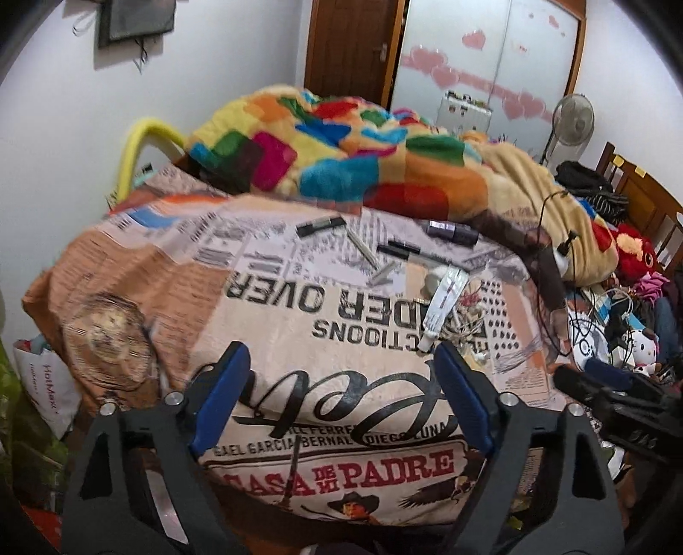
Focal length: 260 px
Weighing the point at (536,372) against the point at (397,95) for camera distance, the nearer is the point at (536,372).
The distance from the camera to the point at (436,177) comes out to 47.8 centimetres.
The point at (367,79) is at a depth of 206.2 centimetres.
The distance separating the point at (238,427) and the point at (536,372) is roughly 35.1 centimetres.
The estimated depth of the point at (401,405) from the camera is 22.1 centimetres.
